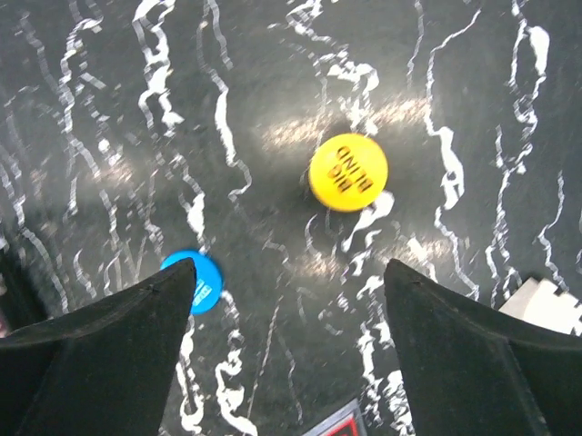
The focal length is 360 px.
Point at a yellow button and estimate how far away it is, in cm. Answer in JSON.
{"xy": [348, 168], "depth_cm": 22.8}
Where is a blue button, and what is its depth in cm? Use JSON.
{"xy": [209, 282], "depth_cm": 26.6}
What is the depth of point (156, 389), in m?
0.110
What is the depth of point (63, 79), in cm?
25.2
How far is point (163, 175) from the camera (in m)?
0.258
